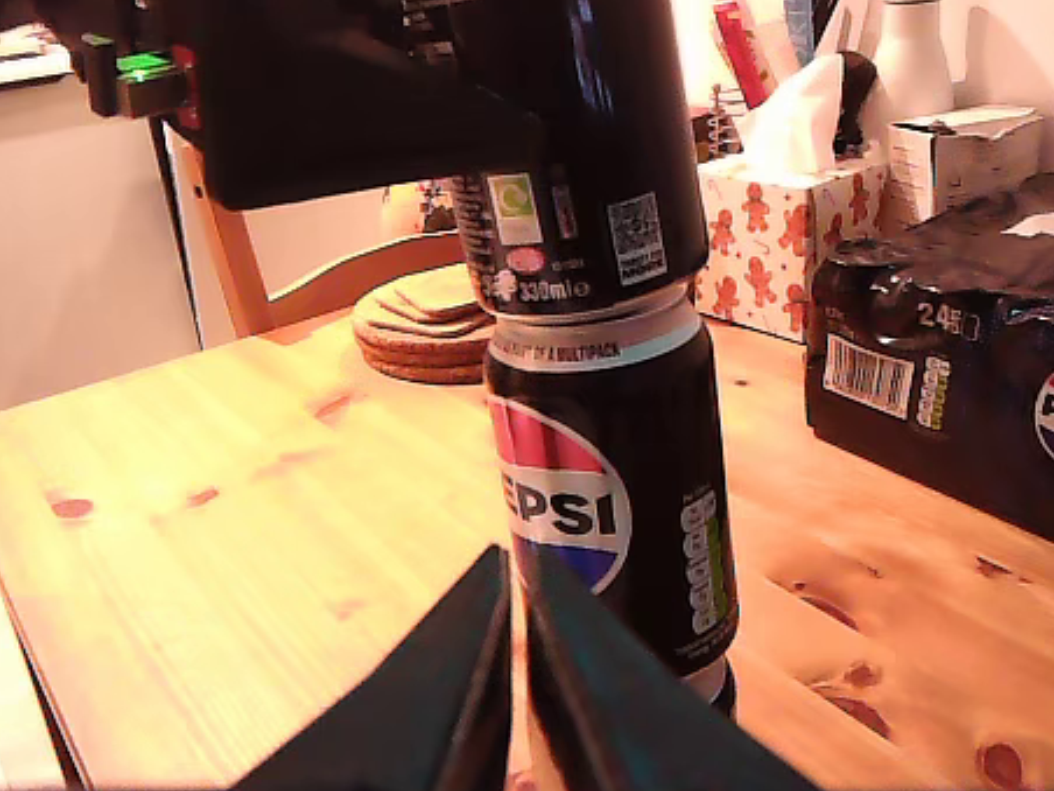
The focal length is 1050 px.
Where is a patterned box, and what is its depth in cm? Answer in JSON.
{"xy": [777, 222], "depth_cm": 78.6}
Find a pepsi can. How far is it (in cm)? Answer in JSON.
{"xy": [602, 407], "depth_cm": 26.9}
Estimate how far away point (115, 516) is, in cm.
66.7
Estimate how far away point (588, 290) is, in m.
0.261
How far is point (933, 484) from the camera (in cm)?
60.0
